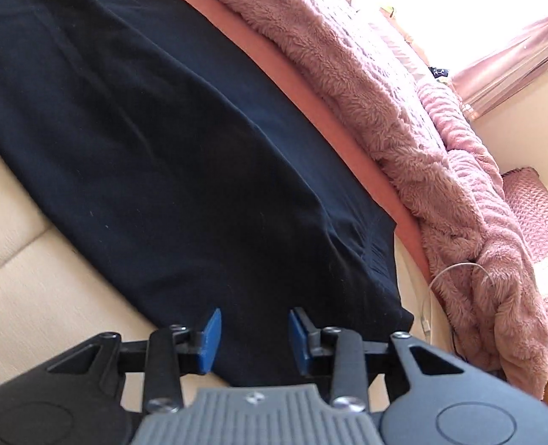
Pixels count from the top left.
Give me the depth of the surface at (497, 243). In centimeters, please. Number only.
44.6

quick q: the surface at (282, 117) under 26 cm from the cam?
no

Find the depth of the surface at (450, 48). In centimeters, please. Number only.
191.4

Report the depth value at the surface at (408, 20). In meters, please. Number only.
1.934

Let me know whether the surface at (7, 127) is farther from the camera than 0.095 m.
yes

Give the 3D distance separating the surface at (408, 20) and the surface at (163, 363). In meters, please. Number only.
2.693

